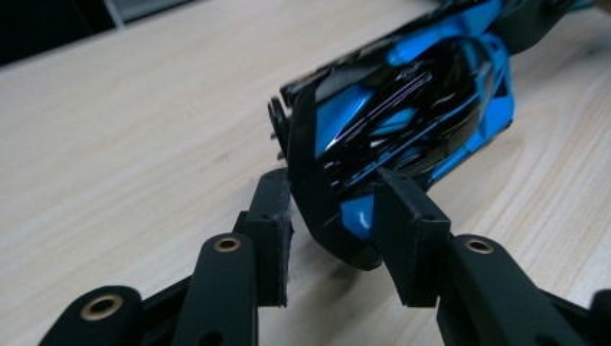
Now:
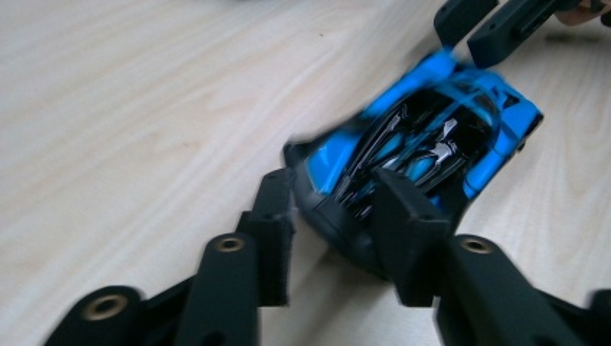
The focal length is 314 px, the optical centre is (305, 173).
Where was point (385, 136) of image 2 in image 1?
moved
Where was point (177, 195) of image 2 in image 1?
[525, 181]
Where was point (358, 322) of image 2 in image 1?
out of view
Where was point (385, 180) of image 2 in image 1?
on the gripper
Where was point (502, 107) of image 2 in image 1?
moved
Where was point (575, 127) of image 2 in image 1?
out of view
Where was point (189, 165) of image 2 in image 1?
[521, 157]
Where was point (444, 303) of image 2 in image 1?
on the gripper
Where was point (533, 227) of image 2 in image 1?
out of view
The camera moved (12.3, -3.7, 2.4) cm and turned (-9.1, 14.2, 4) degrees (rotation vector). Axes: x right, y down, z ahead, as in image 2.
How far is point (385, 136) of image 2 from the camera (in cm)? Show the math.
Match in image 1: it moved, so can't triangulate
Estimated depth ≈ 11.5 cm
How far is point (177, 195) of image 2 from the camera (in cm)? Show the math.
Match in image 1: (525, 181)
Lens distortion: small
Without the rotation = (525, 181) rotated by (9.1, -14.2, -4) degrees = (424, 122)
Parallax in x = 424 − 177 = 247 px
Pixels from centre = 424 − 305 = 119 px
Depth = (focal length × move right − pixels from centre × move ahead) ÷ parallax = (314 × 12.3 − 119 × 2.4) ÷ 247 = (3862.2 − 285.6) ÷ 247 = 3576.6 ÷ 247 = 14.5 cm
